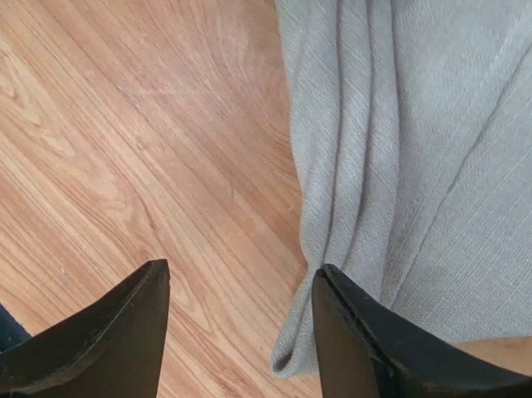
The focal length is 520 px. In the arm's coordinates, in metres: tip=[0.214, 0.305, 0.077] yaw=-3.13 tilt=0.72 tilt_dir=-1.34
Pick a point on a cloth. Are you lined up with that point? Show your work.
Cloth: pixel (523, 69)
Where the gripper would land, going straight down: (270, 227)
Error right in the picture ≈ 0.090 m
Error up in the picture ≈ 0.060 m
Picture right, in the arm's axes = (cos(yaw), sin(yaw)) = (cos(-3.13), sin(-3.13)) = (-1.000, -0.012)
Picture up, in the arm's axes = (-sin(yaw), cos(yaw)) = (0.012, -1.000)
Move = error right · picture right + error up · picture up = 0.090 · (-1.000, -0.012) + 0.060 · (0.012, -1.000) = (-0.089, -0.061) m
New position = tip + move = (0.214, 0.305) + (-0.089, -0.061) = (0.125, 0.244) m
Distance to move = √((-0.089)² + (-0.061)²) = 0.108 m
Lined up (within 0.02 m)? 0.108 ≥ 0.02, so no
